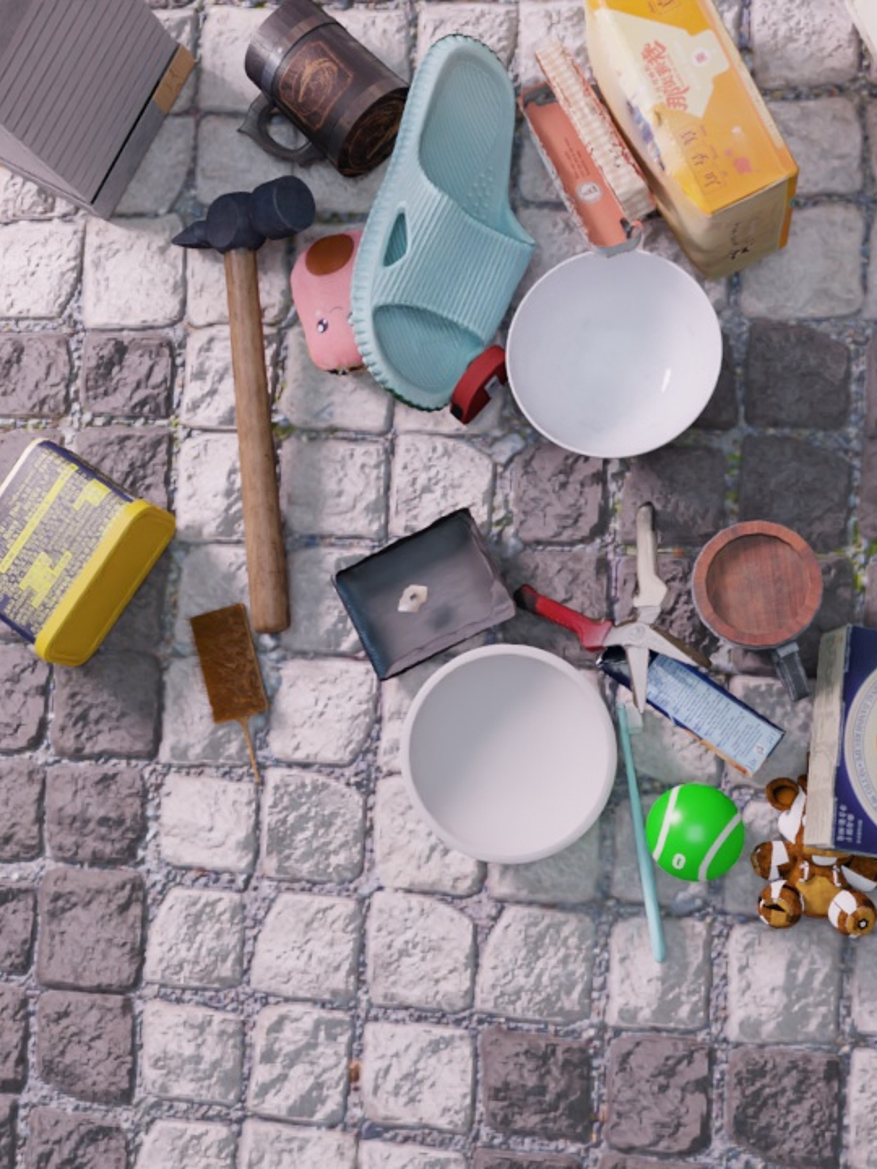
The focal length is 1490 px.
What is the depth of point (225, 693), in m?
1.084
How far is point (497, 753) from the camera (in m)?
1.016
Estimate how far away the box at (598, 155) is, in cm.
103.1
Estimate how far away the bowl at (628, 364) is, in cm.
103.5
